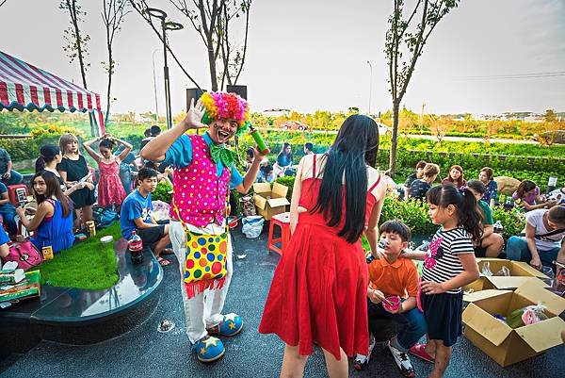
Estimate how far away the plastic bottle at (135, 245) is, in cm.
332.8
